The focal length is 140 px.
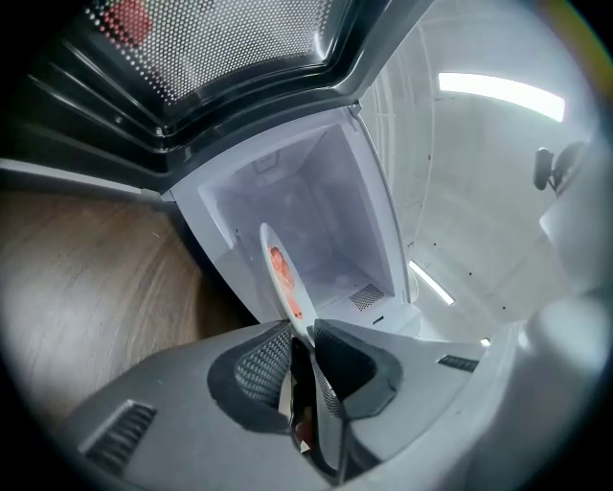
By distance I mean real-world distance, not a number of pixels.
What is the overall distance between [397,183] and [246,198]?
2.942 meters

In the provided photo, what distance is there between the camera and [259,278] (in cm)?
16.6

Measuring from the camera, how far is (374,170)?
0.507 feet

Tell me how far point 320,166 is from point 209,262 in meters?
0.229

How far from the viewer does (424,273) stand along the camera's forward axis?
2.279m

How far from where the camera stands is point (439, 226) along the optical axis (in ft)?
7.619

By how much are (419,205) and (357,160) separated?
316.9 centimetres

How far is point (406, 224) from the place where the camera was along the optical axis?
279.2 cm

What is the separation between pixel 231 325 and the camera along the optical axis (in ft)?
0.471

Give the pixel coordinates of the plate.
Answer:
(284, 276)

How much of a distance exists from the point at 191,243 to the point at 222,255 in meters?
0.050

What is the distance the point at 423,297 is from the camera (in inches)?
112.03

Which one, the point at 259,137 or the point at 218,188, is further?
the point at 218,188

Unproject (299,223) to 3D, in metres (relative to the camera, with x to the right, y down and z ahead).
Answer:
(-0.018, -0.056, 0.407)

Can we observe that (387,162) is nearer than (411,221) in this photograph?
Yes

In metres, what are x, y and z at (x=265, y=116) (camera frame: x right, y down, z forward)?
(-0.033, -0.105, 0.094)

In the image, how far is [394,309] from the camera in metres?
0.224

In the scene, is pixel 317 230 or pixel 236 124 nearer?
pixel 236 124
